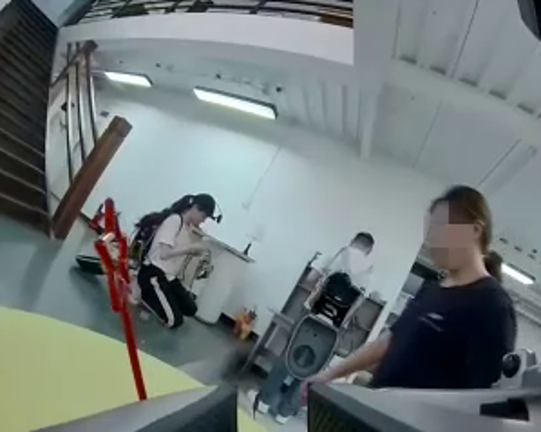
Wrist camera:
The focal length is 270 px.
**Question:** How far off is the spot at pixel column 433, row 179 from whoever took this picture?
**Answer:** About 2.74 m from the camera.

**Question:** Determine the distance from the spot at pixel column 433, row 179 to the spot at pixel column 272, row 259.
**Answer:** I get 1.97 m.

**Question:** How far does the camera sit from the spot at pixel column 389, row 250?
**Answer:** It's roughly 2.59 m from the lens.

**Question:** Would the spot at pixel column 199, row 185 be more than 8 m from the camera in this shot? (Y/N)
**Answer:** N

